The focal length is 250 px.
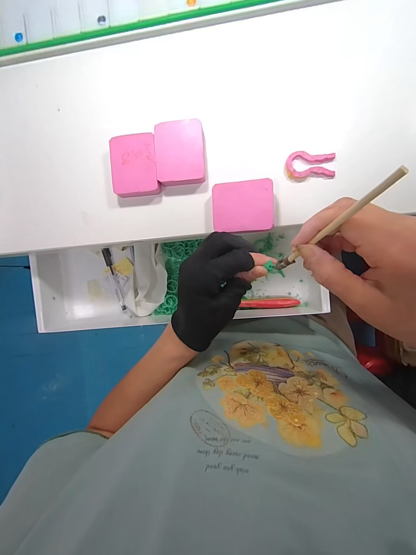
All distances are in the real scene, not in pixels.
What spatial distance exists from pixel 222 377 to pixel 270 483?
9.6 cm

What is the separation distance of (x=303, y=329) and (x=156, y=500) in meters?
0.32

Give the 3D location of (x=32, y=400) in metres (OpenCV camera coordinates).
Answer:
(-0.968, 0.679, 1.363)

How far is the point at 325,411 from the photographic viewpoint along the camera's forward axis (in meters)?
0.21

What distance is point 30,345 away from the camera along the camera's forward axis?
1404 mm

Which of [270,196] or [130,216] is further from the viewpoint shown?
[130,216]

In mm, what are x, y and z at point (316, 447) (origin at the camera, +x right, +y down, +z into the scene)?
(82, 128, 187)

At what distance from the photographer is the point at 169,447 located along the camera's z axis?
185 millimetres

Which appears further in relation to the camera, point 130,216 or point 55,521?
point 130,216

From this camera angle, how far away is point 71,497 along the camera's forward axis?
0.555 feet

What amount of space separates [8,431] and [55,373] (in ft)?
1.05

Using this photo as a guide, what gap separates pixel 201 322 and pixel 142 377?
0.375ft

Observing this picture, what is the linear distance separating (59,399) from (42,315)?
134.0cm

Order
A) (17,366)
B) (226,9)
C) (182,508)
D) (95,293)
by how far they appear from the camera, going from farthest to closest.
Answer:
(17,366) > (95,293) > (226,9) > (182,508)

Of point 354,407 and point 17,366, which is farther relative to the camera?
point 17,366

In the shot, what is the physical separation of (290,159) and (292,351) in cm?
23.7

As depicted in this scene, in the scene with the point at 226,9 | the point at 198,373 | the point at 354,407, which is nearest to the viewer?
the point at 354,407

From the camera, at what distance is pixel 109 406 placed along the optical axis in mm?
306

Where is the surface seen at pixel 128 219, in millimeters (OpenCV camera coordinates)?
(-104, -76, 326)

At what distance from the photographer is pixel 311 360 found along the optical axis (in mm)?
299

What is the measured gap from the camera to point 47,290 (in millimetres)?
412

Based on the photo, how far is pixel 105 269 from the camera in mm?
448

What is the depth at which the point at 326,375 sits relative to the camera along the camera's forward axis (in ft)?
0.86
